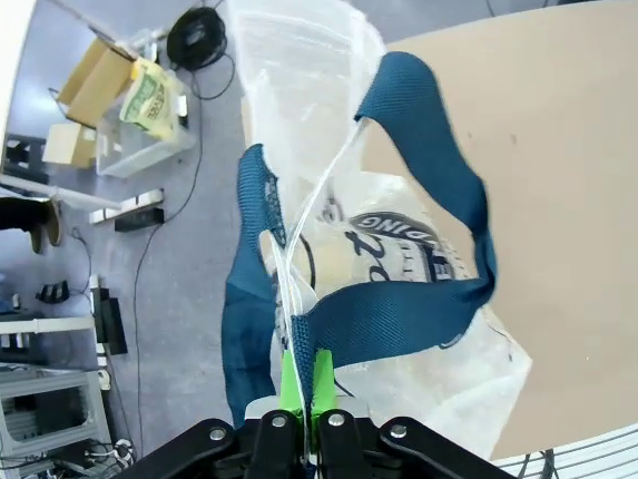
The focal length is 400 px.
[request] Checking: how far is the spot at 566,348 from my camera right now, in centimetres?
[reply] approximately 42.0 centimetres
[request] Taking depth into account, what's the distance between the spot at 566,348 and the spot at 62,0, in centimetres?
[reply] approximately 243.9 centimetres
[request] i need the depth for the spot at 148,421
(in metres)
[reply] approximately 1.798 metres
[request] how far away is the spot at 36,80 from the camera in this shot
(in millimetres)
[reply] approximately 2508 millimetres
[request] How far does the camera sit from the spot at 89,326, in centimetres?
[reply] approximately 195.6 centimetres
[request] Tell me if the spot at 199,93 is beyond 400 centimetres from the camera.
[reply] no
